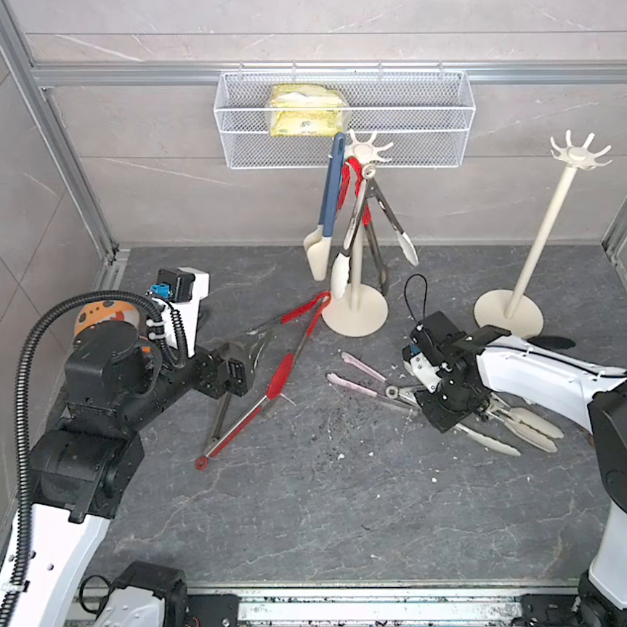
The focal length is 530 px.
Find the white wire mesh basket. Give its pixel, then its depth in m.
(293, 118), 0.875 m
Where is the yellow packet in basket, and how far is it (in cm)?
(298, 110), 88.8 cm
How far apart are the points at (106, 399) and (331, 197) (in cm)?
48.4
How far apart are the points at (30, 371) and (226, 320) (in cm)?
64.6
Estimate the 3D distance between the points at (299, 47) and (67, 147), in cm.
50.2
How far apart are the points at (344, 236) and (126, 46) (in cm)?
50.8
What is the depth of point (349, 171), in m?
0.809
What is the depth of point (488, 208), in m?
1.200
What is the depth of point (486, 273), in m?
1.183
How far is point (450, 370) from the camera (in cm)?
71.4
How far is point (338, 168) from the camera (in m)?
0.797
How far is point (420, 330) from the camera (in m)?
0.787
